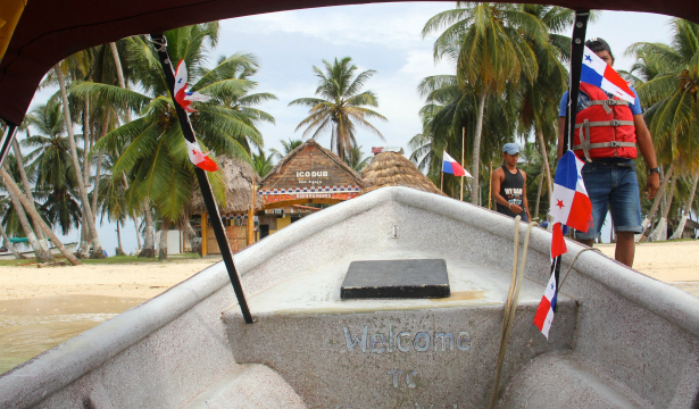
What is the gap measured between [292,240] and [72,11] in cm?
159

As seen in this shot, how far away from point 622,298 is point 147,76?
693 inches

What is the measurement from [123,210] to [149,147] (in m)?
19.9

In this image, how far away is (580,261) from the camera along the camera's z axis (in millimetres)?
1819

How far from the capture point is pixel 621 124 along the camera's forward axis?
2515mm

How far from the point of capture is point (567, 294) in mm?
1857

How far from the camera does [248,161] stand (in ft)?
56.5

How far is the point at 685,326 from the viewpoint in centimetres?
127

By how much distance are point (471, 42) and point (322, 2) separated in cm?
2092

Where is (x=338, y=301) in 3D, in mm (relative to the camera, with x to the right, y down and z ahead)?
(-48, 406, 2001)

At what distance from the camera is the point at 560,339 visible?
1.80 metres

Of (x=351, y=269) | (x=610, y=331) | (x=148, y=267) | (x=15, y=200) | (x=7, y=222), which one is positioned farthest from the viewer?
(x=7, y=222)

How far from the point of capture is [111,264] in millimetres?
16426

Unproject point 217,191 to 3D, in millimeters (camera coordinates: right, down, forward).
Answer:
(-4403, -435, 16026)

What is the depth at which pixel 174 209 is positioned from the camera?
51.8 ft

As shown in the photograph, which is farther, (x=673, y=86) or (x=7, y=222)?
(x=7, y=222)

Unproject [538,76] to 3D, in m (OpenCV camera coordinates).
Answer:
(9.36, -6.34, 23.72)

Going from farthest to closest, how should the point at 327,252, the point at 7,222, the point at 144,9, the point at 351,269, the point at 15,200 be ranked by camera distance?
the point at 7,222, the point at 15,200, the point at 327,252, the point at 351,269, the point at 144,9

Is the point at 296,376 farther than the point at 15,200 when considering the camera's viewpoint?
No

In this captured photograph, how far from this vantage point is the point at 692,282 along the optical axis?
19.7ft

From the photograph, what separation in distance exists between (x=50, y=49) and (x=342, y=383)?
57.6 inches

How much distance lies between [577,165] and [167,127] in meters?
16.7

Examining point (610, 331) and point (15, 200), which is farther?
point (15, 200)
